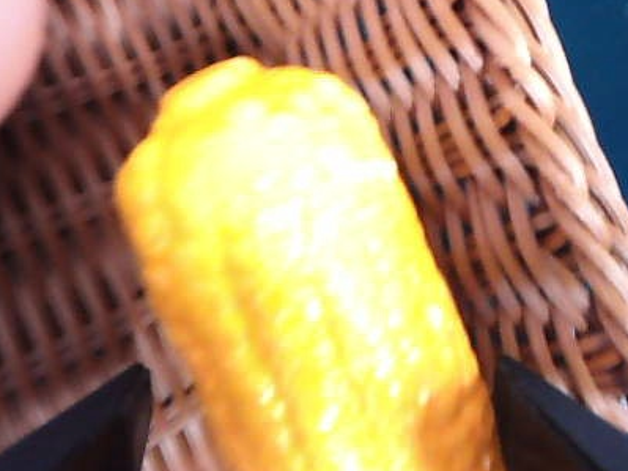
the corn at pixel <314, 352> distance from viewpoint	104 mm
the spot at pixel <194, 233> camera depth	102 mm
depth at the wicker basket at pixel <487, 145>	120 mm
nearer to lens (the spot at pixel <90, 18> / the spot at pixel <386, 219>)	the spot at pixel <386, 219>
